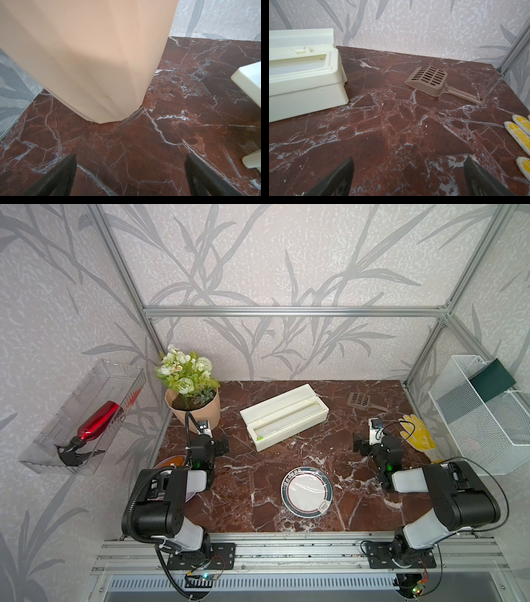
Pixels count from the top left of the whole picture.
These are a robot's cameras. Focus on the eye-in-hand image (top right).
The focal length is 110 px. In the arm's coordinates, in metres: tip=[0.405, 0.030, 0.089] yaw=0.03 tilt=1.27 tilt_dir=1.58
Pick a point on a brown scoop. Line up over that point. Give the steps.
Brown scoop: pixel (428, 76)
Going straight down, the gripper lands at: (404, 184)
Error right in the picture ≈ 0.052 m
Error up in the picture ≈ 0.211 m
Picture right, in the arm's axes = (cos(yaw), sin(yaw)) = (cos(0.03), sin(0.03)) = (1.000, 0.030)
Picture up, in the arm's axes = (-sin(yaw), cos(yaw)) = (-0.030, 1.000)
Move = error right * picture right + error up * picture up = 0.052 * (1.000, 0.030) + 0.211 * (-0.030, 1.000) = (0.046, 0.213) m
New position = tip + move = (0.405, 0.030) + (0.046, 0.213) = (0.451, 0.243) m
Distance to move = sqrt(0.046^2 + 0.213^2) = 0.218 m
Lined up to begin with (within 0.02 m)? 0.218 >= 0.02, so no
